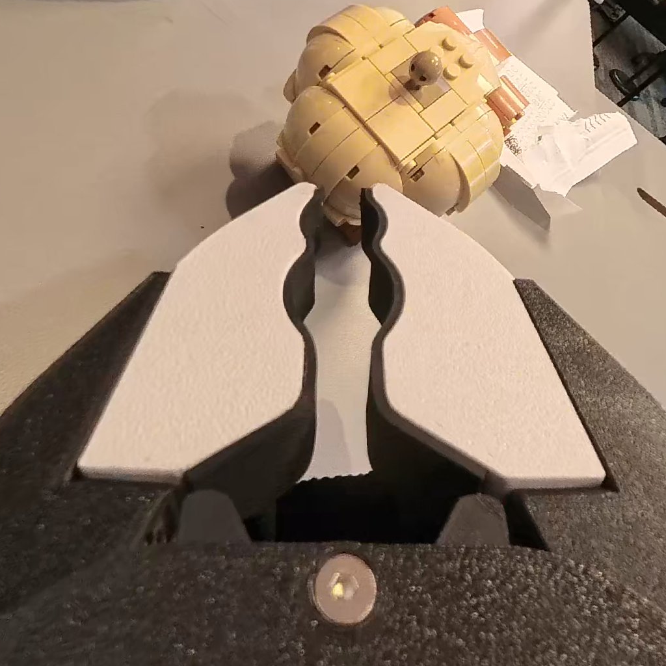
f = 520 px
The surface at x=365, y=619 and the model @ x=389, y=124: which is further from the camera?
the model @ x=389, y=124

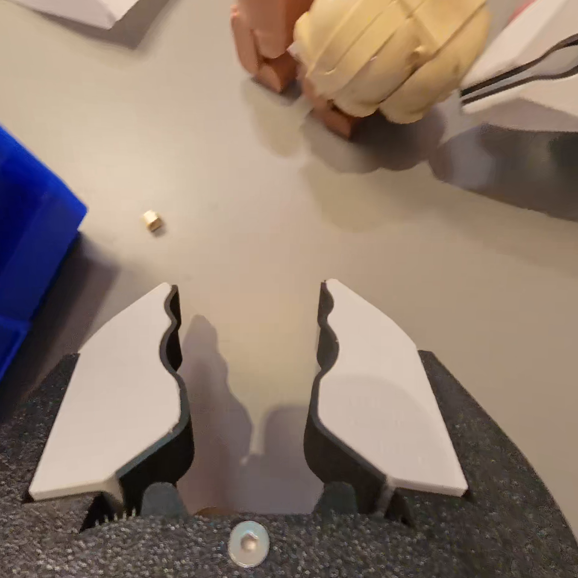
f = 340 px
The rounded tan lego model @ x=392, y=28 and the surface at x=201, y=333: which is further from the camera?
the surface at x=201, y=333

